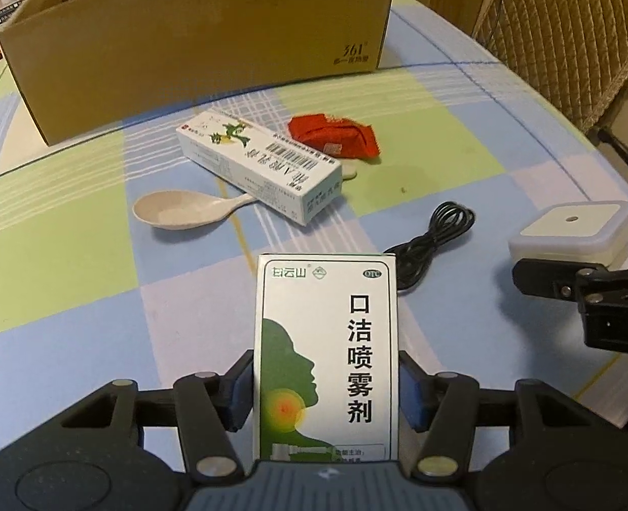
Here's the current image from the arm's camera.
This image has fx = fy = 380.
Input: camera to the point at (81, 432) distance pls
In centimeters, please.
Output: About 6.1 centimeters
Input: If you stretched a string from the point at (81, 432) straight to the point at (34, 330), how long would it be, in centimeters?
Output: About 18.5 centimeters
Input: Is the point at (374, 7) nearer than 20 centimeters to the camera or not?
Output: No
Input: From this vantage point, how far off is the point at (604, 63), in centimeters?
Output: About 53.2 centimeters
Input: Of the point at (594, 129) and the point at (154, 198), which sits deeper in the scene?
Output: The point at (594, 129)
Input: Kindly provide the distance between the point at (604, 63) and the point at (40, 207). In centimeters, please.
Output: About 93.7 centimeters
Input: Let me know the depth of the point at (40, 207). In centimeters, please.
Output: About 24.4 centimeters
Input: I'm wondering how far the point at (374, 7) is from the point at (154, 198). In centimeters, please.
Output: About 25.0 centimeters
